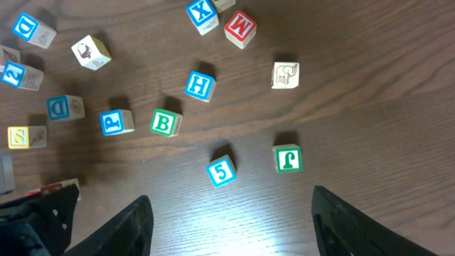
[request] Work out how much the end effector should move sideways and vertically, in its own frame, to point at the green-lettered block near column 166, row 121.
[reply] Left 76 mm / down 45 mm
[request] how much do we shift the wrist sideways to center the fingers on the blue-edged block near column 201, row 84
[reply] Left 31 mm
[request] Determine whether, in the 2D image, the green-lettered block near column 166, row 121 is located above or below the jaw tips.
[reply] Above
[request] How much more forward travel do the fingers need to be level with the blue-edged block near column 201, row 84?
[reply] 215 mm
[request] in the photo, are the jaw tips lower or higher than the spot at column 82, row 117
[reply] Lower
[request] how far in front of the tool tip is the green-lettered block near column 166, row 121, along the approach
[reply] 199 mm
